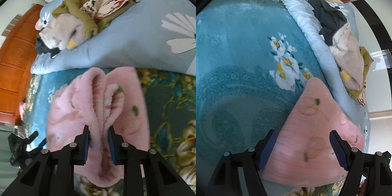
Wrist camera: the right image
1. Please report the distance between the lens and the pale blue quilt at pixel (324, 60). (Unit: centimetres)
27.8
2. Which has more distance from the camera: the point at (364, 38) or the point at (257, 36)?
point at (364, 38)
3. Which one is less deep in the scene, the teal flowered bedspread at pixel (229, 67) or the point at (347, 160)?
point at (347, 160)
